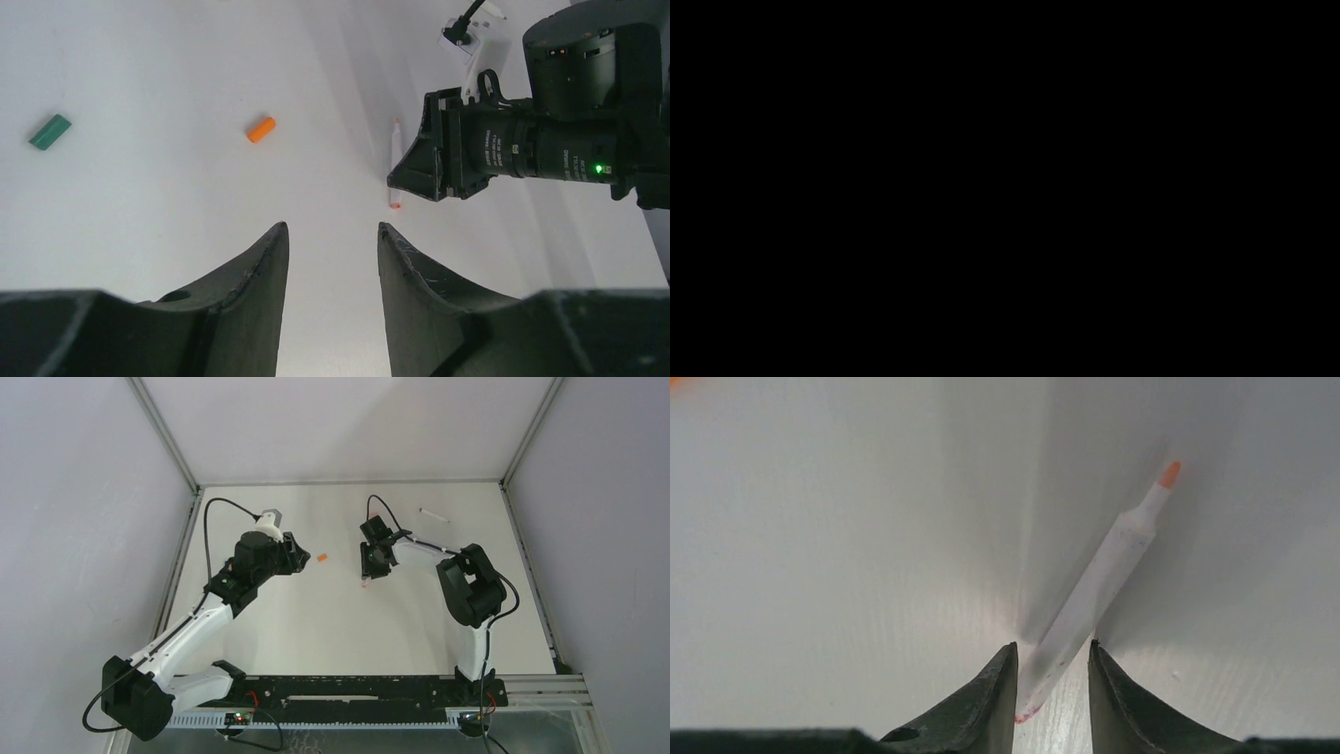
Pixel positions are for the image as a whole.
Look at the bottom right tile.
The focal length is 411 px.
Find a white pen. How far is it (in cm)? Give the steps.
Pixel: (1096, 588)
Edges: (1079, 580), (1112, 601)
Span in pixels = sqrt((1112 - 1079)**2 + (601 - 580)**2) = 39 px
True span ~ 1.4 cm
Depth = focal length * true span / span in pixels = 411 * 1.4 / 39 = 14.8 cm
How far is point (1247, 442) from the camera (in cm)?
11.2
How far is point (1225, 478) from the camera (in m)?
0.117
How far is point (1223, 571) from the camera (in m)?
0.130
